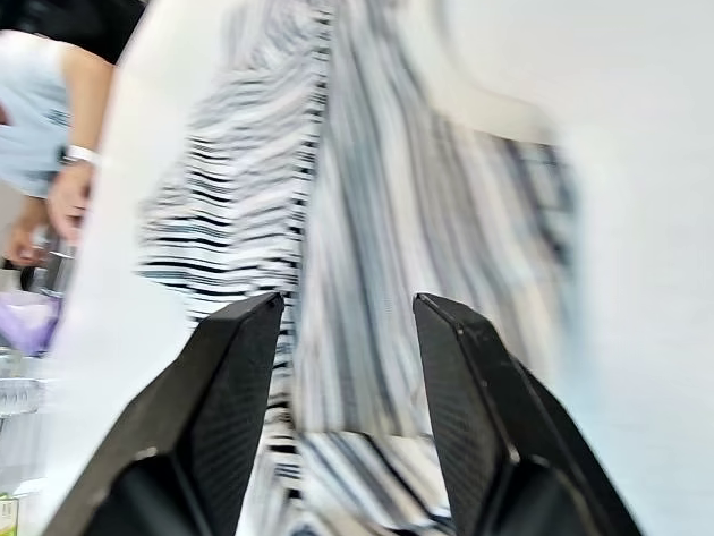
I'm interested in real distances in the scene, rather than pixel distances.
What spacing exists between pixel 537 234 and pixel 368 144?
101mm

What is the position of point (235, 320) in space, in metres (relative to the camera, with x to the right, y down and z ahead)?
(-0.026, 0.011, 0.073)

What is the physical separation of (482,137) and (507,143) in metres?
0.011

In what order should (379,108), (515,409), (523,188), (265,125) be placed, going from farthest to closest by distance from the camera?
(265,125)
(379,108)
(523,188)
(515,409)

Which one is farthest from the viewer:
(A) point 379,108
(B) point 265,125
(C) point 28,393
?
(C) point 28,393

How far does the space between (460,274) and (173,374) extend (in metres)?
0.104

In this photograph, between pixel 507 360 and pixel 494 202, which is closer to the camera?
pixel 507 360

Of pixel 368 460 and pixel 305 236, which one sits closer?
pixel 368 460

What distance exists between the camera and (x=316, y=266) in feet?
0.603

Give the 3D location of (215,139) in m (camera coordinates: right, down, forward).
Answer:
(-0.122, -0.110, 0.304)

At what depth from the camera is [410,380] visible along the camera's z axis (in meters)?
0.132

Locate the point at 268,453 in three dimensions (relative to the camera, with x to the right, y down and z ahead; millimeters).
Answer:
(-43, 91, 163)

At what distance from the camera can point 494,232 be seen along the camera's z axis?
0.130 meters

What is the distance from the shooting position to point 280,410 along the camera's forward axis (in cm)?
16.7

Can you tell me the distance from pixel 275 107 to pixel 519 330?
0.227 m

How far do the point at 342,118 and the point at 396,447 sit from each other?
17.6 centimetres

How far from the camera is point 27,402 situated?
1.651 feet

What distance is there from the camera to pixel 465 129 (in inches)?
5.94

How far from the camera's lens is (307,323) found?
175mm

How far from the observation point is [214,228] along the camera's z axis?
266 millimetres

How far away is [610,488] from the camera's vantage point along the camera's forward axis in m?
0.050

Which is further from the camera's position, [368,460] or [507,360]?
[368,460]
